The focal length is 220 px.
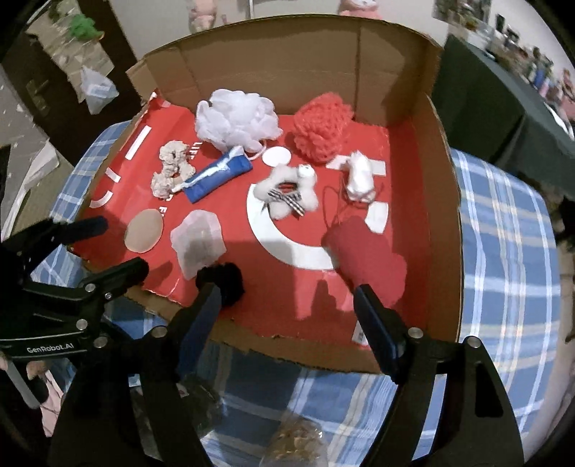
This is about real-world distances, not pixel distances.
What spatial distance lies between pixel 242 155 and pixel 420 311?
0.216 meters

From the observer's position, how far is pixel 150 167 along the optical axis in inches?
9.56

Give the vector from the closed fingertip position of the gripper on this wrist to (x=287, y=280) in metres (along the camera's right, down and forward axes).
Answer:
(0.000, 0.006, 0.049)

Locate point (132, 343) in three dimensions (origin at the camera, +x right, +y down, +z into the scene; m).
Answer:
(-0.062, 0.046, 0.065)

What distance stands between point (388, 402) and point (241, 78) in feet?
1.203

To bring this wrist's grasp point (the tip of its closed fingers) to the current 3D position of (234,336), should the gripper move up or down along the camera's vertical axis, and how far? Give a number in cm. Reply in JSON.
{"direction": "down", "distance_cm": 3.8}

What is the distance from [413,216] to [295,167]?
12.1 centimetres

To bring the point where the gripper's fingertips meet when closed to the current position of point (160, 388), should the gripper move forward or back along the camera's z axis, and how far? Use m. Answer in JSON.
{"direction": "back", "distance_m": 0.085}

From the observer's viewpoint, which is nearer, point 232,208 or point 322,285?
point 322,285

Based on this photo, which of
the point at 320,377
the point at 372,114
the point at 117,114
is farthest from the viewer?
the point at 117,114

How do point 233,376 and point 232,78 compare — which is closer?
point 233,376

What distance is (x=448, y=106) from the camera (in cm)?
64.8

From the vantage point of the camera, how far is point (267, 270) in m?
0.184

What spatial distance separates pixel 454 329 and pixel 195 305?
0.133m

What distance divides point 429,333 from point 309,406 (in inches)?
4.16

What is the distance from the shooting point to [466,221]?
0.177 meters

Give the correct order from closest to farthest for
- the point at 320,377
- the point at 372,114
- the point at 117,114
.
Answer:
the point at 320,377
the point at 372,114
the point at 117,114

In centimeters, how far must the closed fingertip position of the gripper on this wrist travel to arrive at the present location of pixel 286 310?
4.8

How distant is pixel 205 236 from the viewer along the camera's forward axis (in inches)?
7.40

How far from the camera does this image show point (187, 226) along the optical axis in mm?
195

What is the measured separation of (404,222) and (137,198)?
29.7cm

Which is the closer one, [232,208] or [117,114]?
[232,208]

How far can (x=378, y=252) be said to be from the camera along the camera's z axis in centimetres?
14.7

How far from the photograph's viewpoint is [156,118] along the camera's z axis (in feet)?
0.841

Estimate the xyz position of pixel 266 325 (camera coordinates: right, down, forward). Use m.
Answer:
(-0.015, 0.076, 0.163)

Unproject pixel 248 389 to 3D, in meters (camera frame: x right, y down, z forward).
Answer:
(-0.030, 0.130, 0.144)

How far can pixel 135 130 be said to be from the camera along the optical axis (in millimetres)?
231
